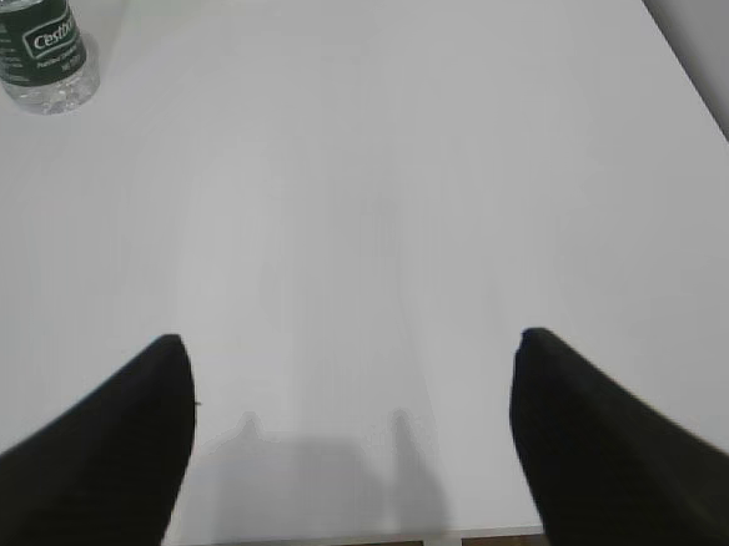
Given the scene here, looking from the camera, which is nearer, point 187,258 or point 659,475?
point 659,475

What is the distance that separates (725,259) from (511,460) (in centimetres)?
18.1

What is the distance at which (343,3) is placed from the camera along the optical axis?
48.6cm

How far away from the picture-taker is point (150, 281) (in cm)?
33.8

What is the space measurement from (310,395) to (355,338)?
0.126ft

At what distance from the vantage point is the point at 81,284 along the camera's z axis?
1.100ft

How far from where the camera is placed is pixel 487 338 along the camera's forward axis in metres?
0.323

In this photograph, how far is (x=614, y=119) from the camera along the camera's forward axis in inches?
16.42

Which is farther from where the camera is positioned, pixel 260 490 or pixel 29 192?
pixel 29 192

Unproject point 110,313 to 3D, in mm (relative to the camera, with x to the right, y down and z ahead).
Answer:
(-134, 21, 326)

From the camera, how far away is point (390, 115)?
414 millimetres

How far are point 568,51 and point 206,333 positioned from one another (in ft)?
1.100

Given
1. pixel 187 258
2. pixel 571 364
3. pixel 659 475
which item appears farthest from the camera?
pixel 187 258

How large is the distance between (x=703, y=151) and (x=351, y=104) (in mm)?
234

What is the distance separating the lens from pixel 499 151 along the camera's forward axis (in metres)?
0.398

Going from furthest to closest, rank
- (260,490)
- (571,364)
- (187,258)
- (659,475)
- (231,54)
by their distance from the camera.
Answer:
(231,54) > (187,258) > (260,490) > (571,364) > (659,475)

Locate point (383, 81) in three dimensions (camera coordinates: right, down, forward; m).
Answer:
(0.014, -0.137, 0.434)

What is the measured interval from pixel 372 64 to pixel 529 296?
21.4cm

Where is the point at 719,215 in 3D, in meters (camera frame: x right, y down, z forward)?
(0.215, -0.035, 0.373)

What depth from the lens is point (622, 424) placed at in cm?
8.5

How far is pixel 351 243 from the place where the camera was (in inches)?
13.96

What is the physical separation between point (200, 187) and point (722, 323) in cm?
30.6

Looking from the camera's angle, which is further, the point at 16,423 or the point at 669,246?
the point at 669,246
